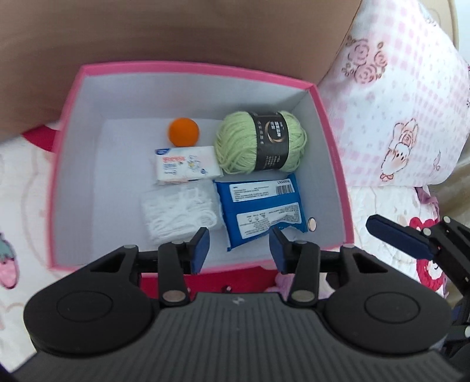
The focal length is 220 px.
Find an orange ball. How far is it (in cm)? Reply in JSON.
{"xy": [183, 130], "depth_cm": 25.5}
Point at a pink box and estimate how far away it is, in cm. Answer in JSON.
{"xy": [119, 107], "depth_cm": 24.7}
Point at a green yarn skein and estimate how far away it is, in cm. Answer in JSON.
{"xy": [235, 141], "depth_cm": 24.3}
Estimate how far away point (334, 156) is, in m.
0.23
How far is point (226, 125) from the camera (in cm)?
24.8
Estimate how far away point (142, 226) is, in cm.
24.1
